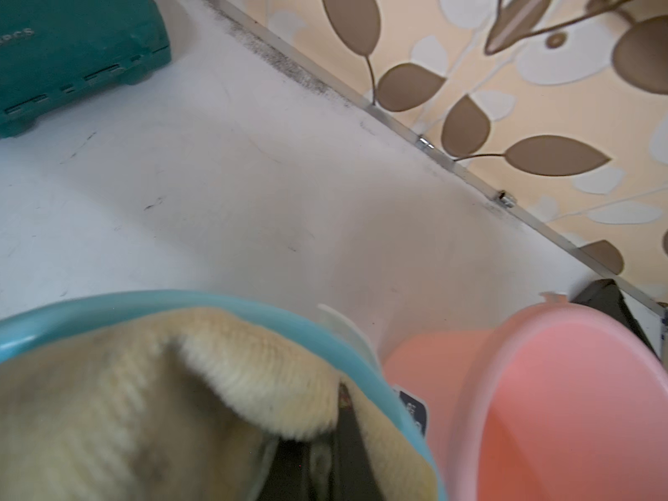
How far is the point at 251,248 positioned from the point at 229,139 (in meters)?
0.137

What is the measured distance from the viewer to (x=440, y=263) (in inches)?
16.43

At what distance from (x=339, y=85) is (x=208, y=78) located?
7.25 inches

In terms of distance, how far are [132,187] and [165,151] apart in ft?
0.180

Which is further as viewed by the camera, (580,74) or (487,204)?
(487,204)

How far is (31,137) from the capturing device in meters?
0.276

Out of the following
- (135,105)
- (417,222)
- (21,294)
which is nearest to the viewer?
(21,294)

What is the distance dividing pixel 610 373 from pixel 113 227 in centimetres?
47.7

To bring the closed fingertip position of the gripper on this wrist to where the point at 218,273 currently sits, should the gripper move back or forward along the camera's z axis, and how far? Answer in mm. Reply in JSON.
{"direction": "forward", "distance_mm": 215}

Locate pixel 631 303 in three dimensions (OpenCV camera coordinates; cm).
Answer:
(52.6, 8.8, 53.2)

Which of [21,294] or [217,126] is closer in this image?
[21,294]

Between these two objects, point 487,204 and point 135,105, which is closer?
point 135,105

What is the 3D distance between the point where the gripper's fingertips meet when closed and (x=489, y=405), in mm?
127

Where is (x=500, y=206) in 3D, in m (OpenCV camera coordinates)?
(0.275, -0.069, 0.487)

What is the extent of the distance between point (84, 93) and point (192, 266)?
0.705ft

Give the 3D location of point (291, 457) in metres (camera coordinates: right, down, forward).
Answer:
(-0.011, 0.048, 0.069)

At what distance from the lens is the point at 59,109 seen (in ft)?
0.952

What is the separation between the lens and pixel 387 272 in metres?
0.385

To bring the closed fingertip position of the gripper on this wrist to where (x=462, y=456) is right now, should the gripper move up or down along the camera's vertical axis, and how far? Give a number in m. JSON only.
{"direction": "down", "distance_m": 0.057}

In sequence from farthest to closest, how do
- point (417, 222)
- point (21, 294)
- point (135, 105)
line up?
point (417, 222), point (135, 105), point (21, 294)

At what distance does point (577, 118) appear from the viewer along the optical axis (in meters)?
0.350

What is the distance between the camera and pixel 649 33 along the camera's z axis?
0.268 meters

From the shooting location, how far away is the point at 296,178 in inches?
14.60

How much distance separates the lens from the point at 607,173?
0.393 meters

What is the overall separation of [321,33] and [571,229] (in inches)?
19.49

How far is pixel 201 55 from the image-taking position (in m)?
0.364

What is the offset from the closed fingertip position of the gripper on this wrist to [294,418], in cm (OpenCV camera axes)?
(-0.5, -0.8, -2.2)
